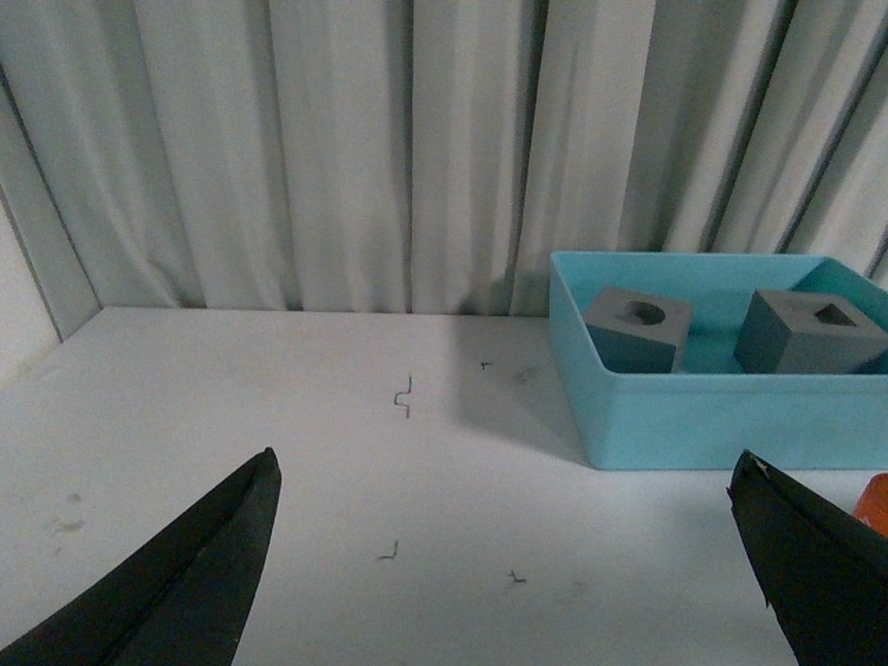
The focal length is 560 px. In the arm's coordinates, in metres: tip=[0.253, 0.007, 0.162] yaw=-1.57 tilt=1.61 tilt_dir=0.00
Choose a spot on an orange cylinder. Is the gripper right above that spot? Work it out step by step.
Orange cylinder: at (877, 501)
Going straight down, the gripper lands: below the picture
Error right in the picture: about 0.259 m
Error up in the picture: about 0.168 m
Picture right, in the arm's axes = (cos(yaw), sin(yaw)) = (cos(-1.57), sin(-1.57)) = (0.001, -1.000)
Picture up, in the arm's axes = (-sin(yaw), cos(yaw)) = (1.000, 0.001)
Move = error right * picture right + error up * picture up = 0.259 * (0.001, -1.000) + 0.168 * (1.000, 0.001) = (0.168, -0.259) m
Goal = tip + move = (0.253, 0.007) + (0.168, -0.259) = (0.421, -0.252) m
Length of the move = sqrt(0.168^2 + (-0.259)^2) = 0.309 m
Lined up (within 0.02 m)? 0.309 >= 0.02, so no
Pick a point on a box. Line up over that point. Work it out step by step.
Box: at (695, 416)
Going straight down, the gripper lands: below the picture
Error right in the picture: about 0.189 m
Error up in the picture: about 0.265 m
Picture right, in the arm's axes = (cos(yaw), sin(yaw)) = (cos(-1.57), sin(-1.57)) = (0.001, -1.000)
Picture up, in the arm's axes = (-sin(yaw), cos(yaw)) = (1.000, 0.001)
Move = error right * picture right + error up * picture up = 0.189 * (0.001, -1.000) + 0.265 * (1.000, 0.001) = (0.265, -0.189) m
Goal = tip + move = (0.253, 0.007) + (0.265, -0.189) = (0.518, -0.182) m
Length of the move = sqrt(0.265^2 + (-0.189)^2) = 0.325 m
Lined up before moving (within 0.02 m)? 0.325 >= 0.02, so no
